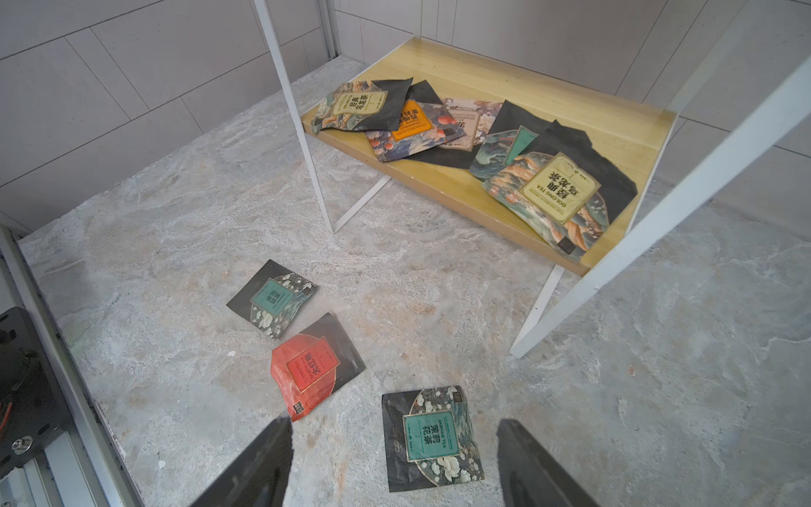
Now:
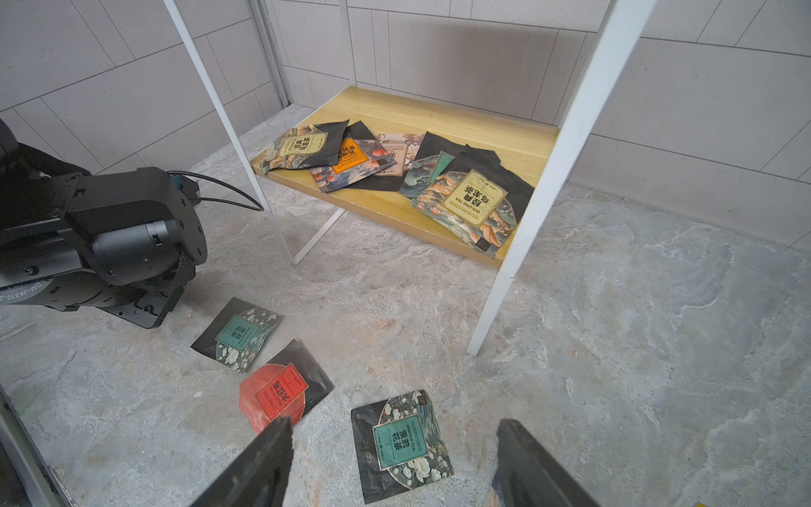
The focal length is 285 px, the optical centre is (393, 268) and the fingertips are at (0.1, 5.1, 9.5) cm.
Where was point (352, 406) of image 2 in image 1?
[383, 390]
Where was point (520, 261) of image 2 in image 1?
[614, 273]
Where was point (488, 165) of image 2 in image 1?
[579, 149]
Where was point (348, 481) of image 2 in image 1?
[373, 466]
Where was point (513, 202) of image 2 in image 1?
[607, 197]
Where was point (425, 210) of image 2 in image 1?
[499, 196]
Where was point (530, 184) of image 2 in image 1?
[629, 177]
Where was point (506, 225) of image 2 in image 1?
[596, 226]
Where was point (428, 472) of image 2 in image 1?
[457, 473]
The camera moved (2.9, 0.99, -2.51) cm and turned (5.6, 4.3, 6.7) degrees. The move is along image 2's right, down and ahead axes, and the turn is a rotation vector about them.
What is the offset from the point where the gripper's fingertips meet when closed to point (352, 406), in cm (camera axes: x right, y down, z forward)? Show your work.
Same point in image 1: (383, 390)
Lens distortion: small
Corrected for the turn = (383, 390) rotated by (-5.6, -4.3, -6.7) degrees = (377, 427)
Parallax in x = 377 - 352 = 25 px
Pixels from centre = 377 - 393 = -16 px
Depth = (focal length · move right - pixels from centre · move ahead) / parallax = (285 · 2.9 - (-16) · (-2.51)) / 25 = (826.5 - 40.16) / 25 = 786.34 / 25 = 31.5 cm
Right of the camera ≈ -4.5 cm
Down from the camera ≈ 14.2 cm
From the fingertips = (right, down, depth) - fingertips = (-4.5, 14.2, 31.5) - (0.1, 5.1, 9.5) = (-4.6, 9.1, 22.0) cm
Between the fingers? no
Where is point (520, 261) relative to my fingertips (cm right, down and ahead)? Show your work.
Same point in image 1: (614, 273)
Lens distortion: small
Corrected for the turn = (614, 273) rotated by (-5.6, -4.3, -6.7) degrees = (583, 277)
Parallax in x = 583 - 520 = 63 px
Pixels from centre = 583 - 393 = 190 px
Depth = (focal length · move right - pixels from centre · move ahead) / parallax = (285 · 2.9 - 190 · (-2.51)) / 63 = (826.5 - (-476.9)) / 63 = 1303.4 / 63 = 20.7 cm
Right of the camera = (x - centre x) · depth / focal length = (520 - 393) · 20.7 / 285 = 9.2 cm
Down from the camera = (y - centre y) · depth / focal length = (261 - 268) · 20.7 / 285 = -0.5 cm
From the fingertips = (right, down, depth) - fingertips = (9.2, -0.5, 20.7) - (0.1, 5.1, 9.5) = (9.1, -5.6, 11.2) cm
Between the fingers? no
